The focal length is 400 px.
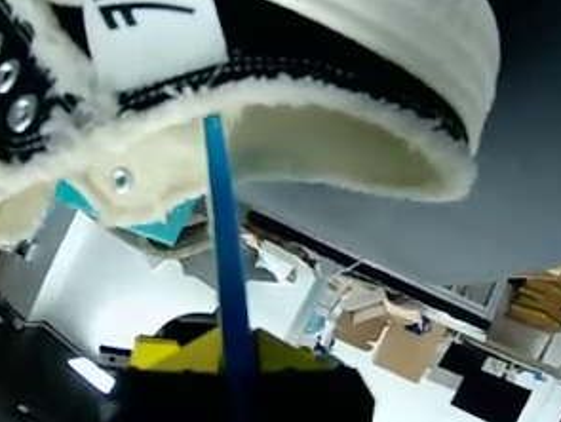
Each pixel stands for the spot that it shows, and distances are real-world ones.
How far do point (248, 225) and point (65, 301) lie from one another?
3251 mm

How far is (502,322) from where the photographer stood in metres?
2.723

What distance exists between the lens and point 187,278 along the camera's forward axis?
3.511 m

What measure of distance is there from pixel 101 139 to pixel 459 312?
139.1 cm

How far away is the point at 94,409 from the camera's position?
3402 millimetres

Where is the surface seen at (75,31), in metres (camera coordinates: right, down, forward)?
(-0.057, -0.050, 0.093)

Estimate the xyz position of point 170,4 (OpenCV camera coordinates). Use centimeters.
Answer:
(-2.6, -5.0, 8.5)

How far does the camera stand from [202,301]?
3451mm

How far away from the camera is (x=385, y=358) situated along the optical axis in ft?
5.572

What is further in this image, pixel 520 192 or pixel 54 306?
pixel 54 306

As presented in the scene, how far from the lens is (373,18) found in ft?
0.277

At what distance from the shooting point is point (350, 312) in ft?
5.307

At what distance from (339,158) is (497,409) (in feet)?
10.418

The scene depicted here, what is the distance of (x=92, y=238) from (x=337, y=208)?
12.640 feet

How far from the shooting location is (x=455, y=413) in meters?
2.763

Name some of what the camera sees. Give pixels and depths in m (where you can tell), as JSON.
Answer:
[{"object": "shoe", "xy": [227, 73], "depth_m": 0.087}, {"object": "insole", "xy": [221, 215]}]

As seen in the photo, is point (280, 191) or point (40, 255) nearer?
point (280, 191)

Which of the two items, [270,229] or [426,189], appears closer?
[426,189]
